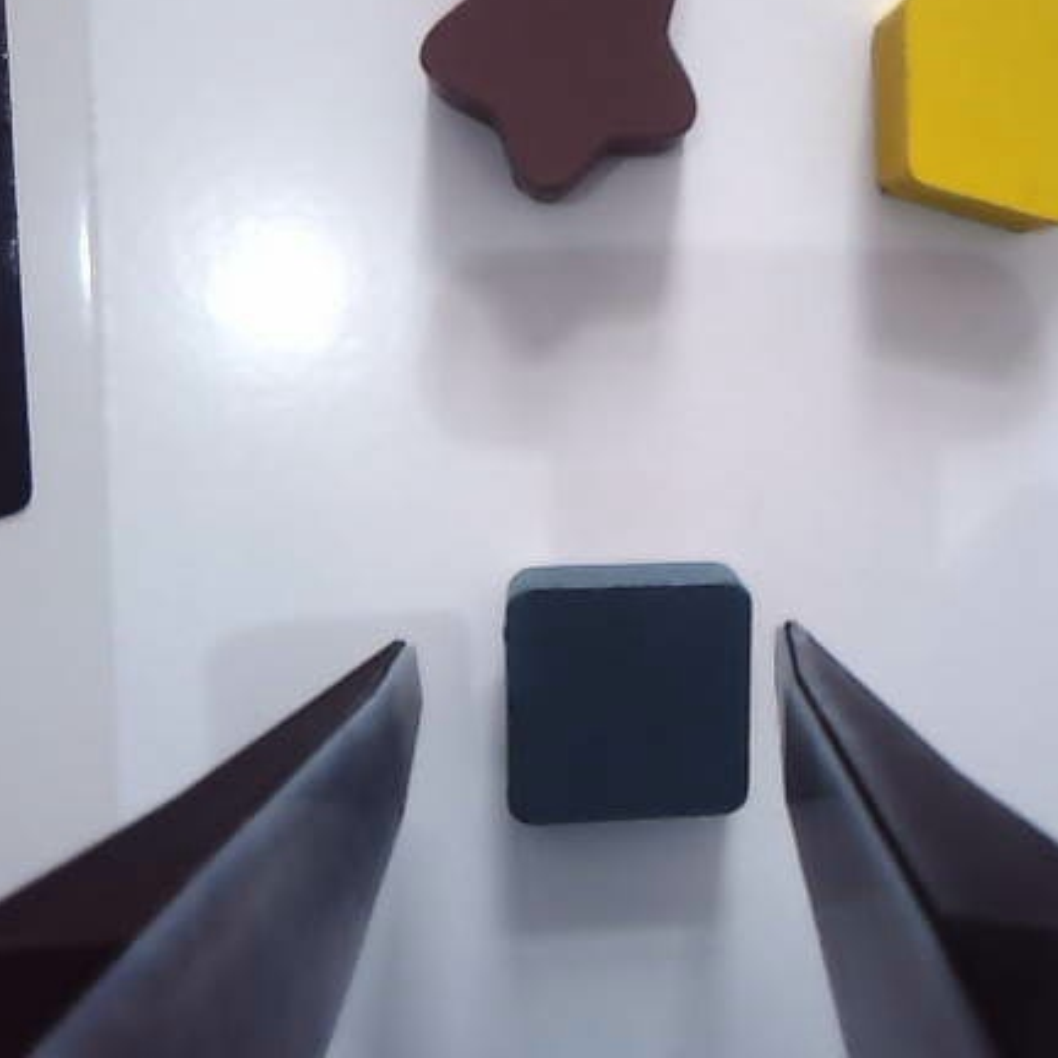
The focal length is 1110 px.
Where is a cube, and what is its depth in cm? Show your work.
Location: (625, 691)
Endpoints: (626, 564), (626, 819)
Size in pixels = 819 - 564 = 255 px
True size ≈ 3.5 cm
Distance = focal length * true size / size in pixels = 1110 * 3.5 / 255 = 15.2 cm
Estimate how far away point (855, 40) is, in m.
0.158
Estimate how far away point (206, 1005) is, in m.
0.068
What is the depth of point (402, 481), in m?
0.160
